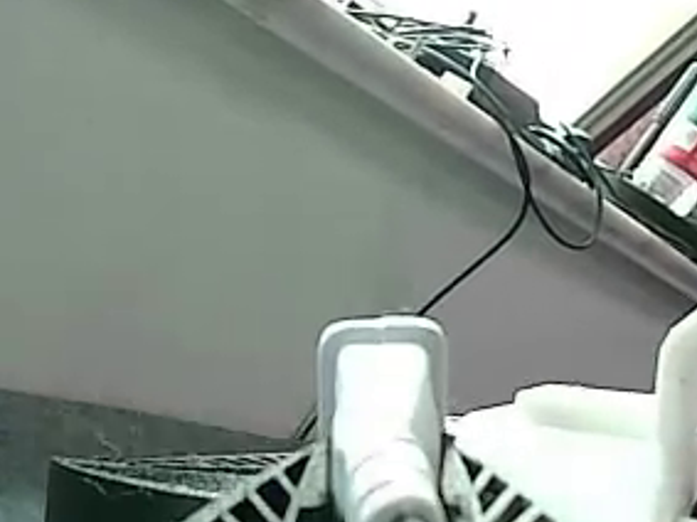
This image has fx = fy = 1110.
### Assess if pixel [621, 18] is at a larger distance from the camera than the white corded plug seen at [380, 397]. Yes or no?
Yes

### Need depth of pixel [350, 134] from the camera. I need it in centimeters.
69.4 centimeters

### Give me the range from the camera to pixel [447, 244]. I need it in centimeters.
81.7 centimeters

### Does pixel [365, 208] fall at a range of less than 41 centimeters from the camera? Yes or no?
No

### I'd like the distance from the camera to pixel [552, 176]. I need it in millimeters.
809 millimeters

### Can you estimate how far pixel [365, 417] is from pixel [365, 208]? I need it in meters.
0.618 meters

